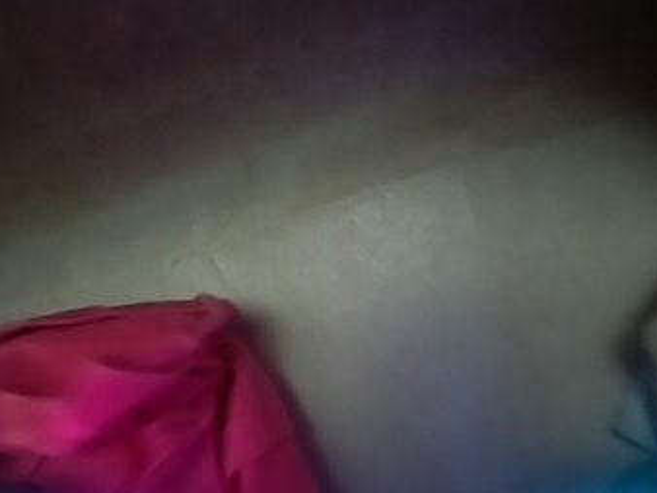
Q1. What depth does the camera see the surface at (582, 431) at?
A1. about 10.4 cm

Q2. What's the range from the camera to the surface at (242, 142)?
A2. about 11.2 cm

Q3. Camera distance of the surface at (539, 294)?
A3. about 10.8 cm

Q4. Measure the straight-line distance from the surface at (263, 76) to the surface at (242, 142).
A4. about 1.2 cm

Q5. What's the range from the camera to the surface at (100, 70)?
A5. about 11.2 cm

Q6. does the surface at (399, 224) sit further than 7.4 cm away from the lens
Write 1 for yes and 0 for no.
A6. 1

Q7. If I'm looking through this camera, how far away is the surface at (263, 76)?
A7. about 11.2 cm

Q8. Quick one: depth of the surface at (59, 107)?
A8. about 11.2 cm

